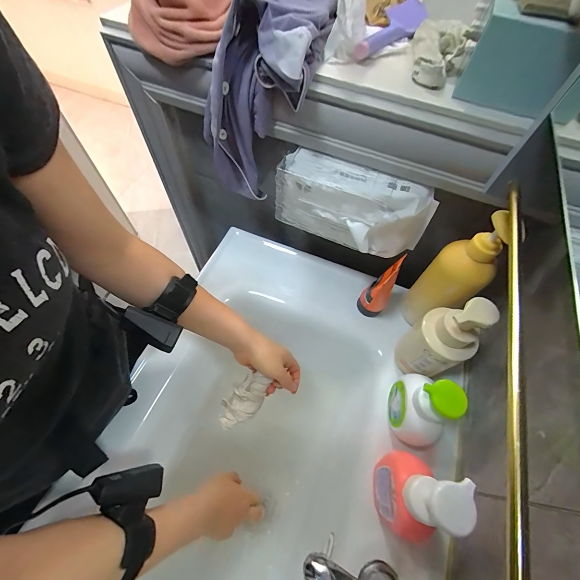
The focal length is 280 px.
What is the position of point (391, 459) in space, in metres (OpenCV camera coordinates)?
(0.135, 0.224, 0.377)

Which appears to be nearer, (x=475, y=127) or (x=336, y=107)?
(x=475, y=127)

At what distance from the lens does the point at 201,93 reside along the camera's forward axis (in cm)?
42.7

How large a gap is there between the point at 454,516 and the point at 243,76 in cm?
55.1

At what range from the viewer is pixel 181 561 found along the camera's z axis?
456mm

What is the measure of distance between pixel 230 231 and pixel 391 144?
1.195 feet

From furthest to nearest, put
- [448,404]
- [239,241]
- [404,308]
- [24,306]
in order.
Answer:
[239,241] → [404,308] → [448,404] → [24,306]

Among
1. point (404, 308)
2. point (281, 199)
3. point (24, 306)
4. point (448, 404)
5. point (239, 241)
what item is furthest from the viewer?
point (239, 241)

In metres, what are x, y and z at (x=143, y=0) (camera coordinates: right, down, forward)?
(-0.190, -0.376, 0.369)

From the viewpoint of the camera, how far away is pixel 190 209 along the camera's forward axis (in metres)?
0.70

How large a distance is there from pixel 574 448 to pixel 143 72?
0.70m

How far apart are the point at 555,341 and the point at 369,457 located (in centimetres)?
29.7

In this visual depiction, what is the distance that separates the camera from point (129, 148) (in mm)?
2014

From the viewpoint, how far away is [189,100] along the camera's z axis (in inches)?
17.47

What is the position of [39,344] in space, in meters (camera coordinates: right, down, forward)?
(-0.194, 0.042, 0.220)

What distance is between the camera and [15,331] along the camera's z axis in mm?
199

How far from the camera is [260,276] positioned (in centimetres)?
61.1

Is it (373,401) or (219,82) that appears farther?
(373,401)

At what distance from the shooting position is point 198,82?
41.8 centimetres

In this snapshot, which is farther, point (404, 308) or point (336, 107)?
point (404, 308)

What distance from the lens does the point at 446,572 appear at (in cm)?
32.7

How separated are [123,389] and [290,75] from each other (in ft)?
1.47

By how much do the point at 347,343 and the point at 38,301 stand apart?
1.488 feet
